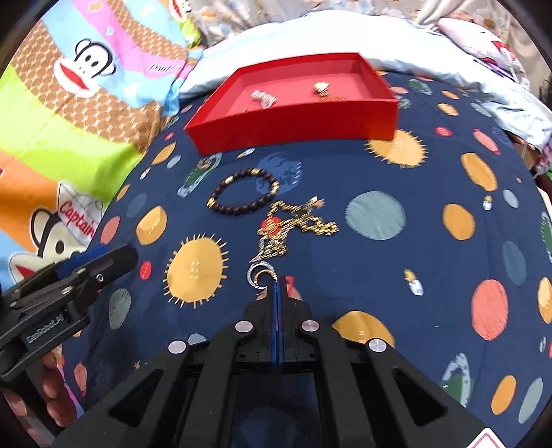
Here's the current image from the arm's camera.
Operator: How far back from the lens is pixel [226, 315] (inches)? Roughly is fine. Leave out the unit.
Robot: 6
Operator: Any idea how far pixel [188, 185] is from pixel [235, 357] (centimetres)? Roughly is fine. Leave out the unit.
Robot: 22
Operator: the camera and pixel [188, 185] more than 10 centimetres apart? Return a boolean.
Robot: true
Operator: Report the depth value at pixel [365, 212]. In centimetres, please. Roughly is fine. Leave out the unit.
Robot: 17
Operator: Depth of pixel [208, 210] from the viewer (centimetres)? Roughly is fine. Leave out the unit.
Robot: 21
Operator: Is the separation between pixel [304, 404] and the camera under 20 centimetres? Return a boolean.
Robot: true
